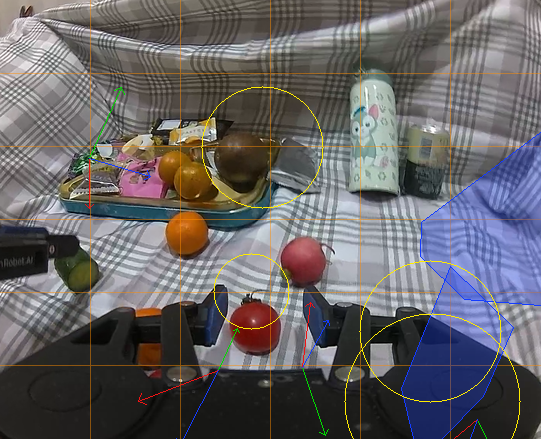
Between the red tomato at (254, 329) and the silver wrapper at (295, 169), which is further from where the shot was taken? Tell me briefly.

The silver wrapper lies farther out.

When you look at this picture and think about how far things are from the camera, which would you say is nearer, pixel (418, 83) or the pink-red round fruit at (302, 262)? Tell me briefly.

The pink-red round fruit at (302, 262), I think.

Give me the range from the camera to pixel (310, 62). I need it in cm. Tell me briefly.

Close to 34.8 cm.

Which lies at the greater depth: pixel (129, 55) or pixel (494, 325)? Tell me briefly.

I'd go with pixel (129, 55).

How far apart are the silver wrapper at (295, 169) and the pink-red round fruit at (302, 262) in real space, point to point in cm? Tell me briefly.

About 16.0 cm, straight-line.

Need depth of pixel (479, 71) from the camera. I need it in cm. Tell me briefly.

Somewhere near 26.1 cm.

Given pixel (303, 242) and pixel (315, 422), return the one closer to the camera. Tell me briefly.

Pixel (315, 422) sits closer.

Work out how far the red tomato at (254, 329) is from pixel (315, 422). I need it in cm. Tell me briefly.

Somewhere around 13.3 cm.

